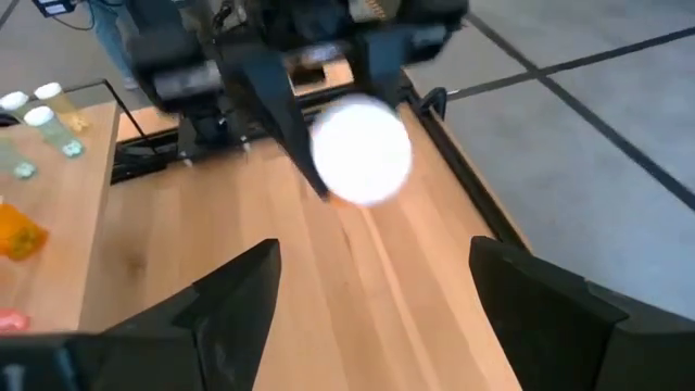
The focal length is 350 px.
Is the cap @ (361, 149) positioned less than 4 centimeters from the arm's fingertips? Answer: no
